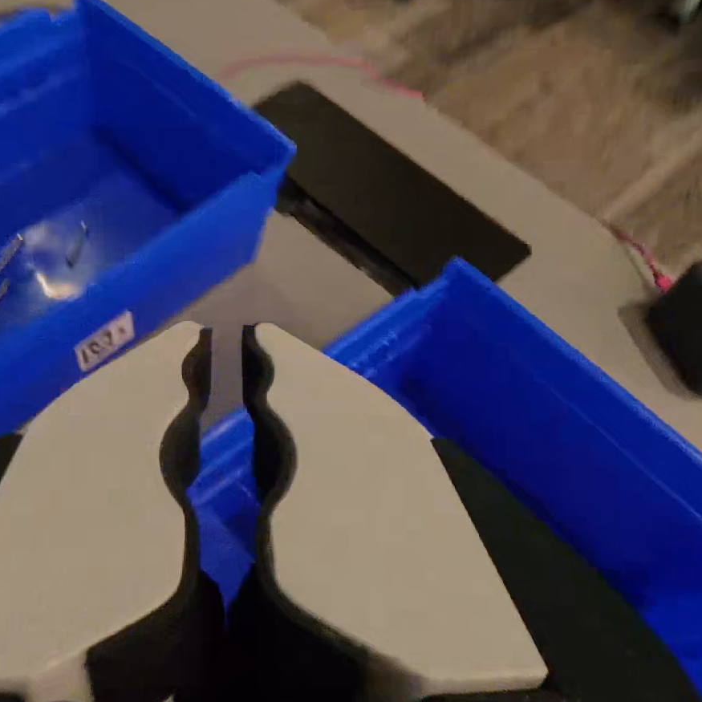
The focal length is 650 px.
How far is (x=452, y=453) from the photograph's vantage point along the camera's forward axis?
98 millimetres

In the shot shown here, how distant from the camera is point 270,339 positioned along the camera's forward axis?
119 mm

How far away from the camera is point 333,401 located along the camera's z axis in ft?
0.34

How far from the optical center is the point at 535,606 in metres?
0.07

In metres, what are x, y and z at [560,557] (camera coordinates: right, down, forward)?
(0.023, 0.025, 0.083)

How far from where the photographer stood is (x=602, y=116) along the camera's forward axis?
1.86 metres

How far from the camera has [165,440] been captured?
91 mm

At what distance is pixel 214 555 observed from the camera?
34.8 cm

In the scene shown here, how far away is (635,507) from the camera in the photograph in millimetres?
365

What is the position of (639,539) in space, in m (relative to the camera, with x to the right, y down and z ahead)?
(0.144, 0.101, 0.372)

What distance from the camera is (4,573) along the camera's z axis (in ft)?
0.22

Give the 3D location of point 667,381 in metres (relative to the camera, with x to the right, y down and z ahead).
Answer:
(0.202, 0.023, 0.484)
